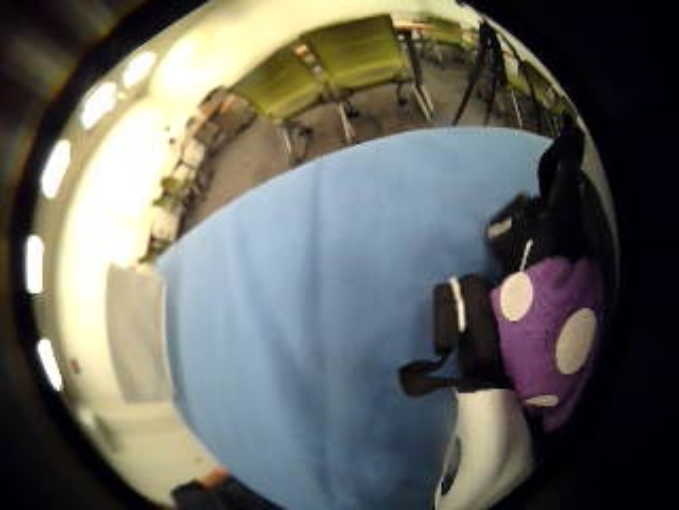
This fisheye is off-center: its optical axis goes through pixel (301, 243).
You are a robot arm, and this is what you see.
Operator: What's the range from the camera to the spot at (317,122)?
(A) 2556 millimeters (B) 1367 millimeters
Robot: B
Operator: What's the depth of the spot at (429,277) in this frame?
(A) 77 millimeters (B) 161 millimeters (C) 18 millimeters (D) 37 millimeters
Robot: A
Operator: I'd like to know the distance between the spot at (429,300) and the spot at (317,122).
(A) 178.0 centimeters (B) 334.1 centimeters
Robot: A
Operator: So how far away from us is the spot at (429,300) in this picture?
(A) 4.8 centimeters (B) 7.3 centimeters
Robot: B
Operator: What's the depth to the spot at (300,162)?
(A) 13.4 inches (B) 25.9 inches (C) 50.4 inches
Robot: C
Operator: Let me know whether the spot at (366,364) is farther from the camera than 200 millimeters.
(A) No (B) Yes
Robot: A
